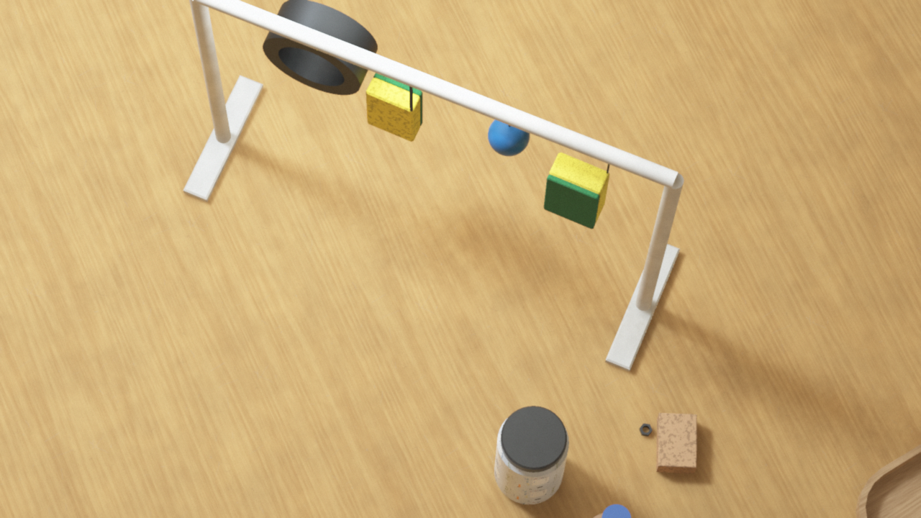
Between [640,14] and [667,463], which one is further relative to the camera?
[640,14]

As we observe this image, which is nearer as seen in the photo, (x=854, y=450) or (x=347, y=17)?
(x=347, y=17)

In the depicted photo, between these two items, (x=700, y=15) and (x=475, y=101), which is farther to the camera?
(x=700, y=15)

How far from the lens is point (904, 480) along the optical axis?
2878 mm

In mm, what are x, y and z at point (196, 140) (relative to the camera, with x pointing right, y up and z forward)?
(-312, 140, 3009)

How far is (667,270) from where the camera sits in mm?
2950

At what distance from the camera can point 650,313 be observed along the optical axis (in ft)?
9.620

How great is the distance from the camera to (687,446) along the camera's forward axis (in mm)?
2863

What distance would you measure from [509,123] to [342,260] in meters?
0.436

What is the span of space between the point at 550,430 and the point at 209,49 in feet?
1.810

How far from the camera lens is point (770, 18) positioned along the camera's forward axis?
307.6 centimetres

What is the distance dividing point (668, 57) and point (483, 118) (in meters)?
0.236

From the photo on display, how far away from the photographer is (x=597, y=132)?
3021mm

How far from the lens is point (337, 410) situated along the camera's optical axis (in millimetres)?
2899

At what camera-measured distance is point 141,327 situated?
9.609 feet

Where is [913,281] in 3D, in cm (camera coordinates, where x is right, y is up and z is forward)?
(52.7, -2.6, 296.3)

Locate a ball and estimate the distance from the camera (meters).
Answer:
[507,139], 2.621 meters

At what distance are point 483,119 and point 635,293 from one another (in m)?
0.283
